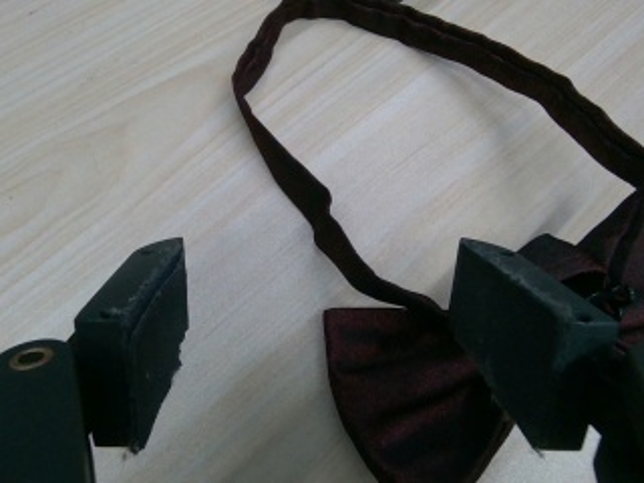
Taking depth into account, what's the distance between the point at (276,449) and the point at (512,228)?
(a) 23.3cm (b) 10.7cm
b
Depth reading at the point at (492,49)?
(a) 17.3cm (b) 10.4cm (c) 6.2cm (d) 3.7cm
a
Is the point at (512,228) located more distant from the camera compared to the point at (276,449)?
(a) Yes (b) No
a
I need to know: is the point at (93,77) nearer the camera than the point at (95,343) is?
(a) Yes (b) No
b
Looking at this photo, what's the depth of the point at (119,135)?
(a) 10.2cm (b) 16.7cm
b
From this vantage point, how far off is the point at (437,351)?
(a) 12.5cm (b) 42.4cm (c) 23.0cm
a
